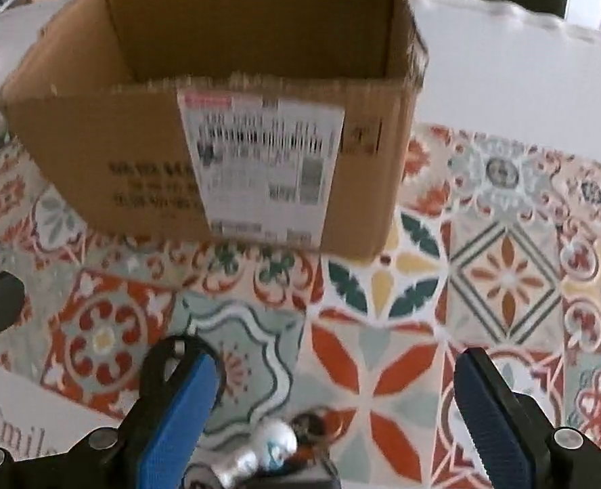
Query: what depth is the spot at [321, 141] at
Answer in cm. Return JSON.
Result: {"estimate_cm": 18.7}
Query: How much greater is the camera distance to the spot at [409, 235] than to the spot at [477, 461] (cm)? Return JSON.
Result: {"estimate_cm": 8.2}
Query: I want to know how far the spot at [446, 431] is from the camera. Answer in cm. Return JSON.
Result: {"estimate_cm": 22.7}
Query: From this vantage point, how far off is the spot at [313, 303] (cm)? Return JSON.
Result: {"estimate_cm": 27.6}
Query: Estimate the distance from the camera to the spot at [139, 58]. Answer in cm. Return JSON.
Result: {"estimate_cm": 32.2}
